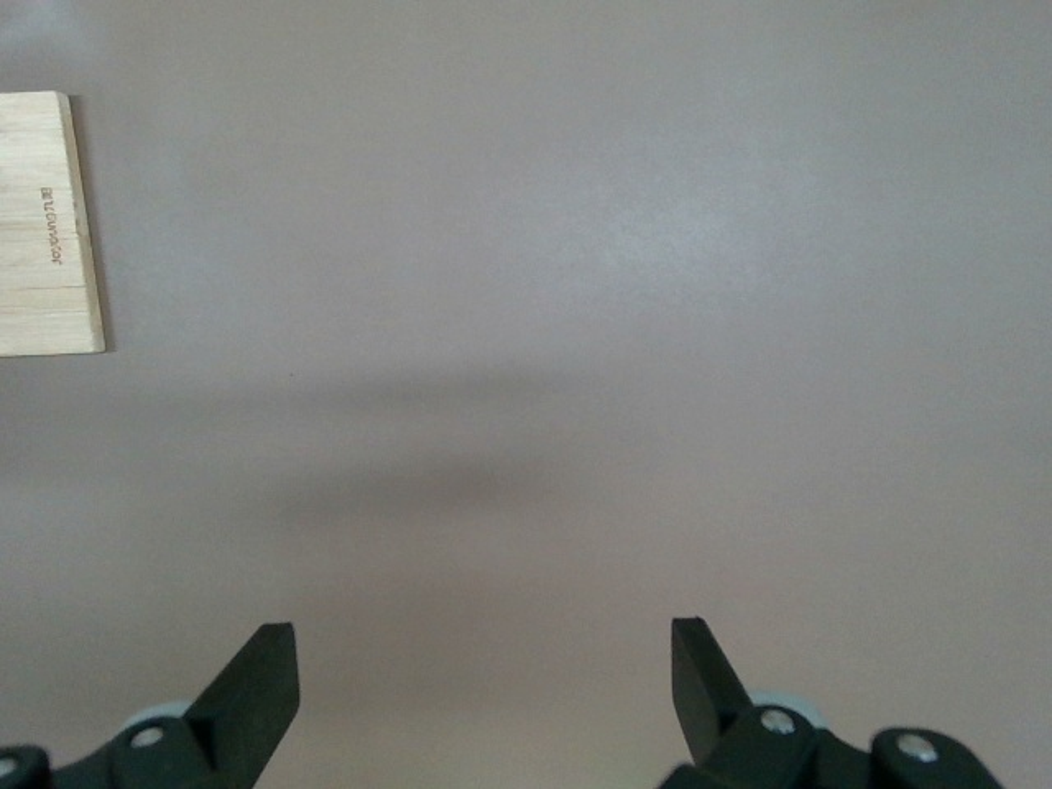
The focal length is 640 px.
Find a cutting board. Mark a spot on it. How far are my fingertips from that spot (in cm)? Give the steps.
Where the fingertips would meet: at (488, 628), depth ≈ 16.4 cm
Cutting board: at (50, 296), depth ≈ 59.9 cm
Ahead = object depth - fingertip depth = 59.9 - 16.4 = 43.5 cm
Right of the fingertips ≈ -44.5 cm
Down from the fingertips ≈ -15.5 cm
Total distance = sqrt(ahead^2 + right^2 + down^2) = sqrt(43.5^2 + (-44.5)^2 + (-15.5)^2) = 64.1 cm
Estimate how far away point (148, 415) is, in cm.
62.6
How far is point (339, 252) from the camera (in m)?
0.59
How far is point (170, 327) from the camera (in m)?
0.61
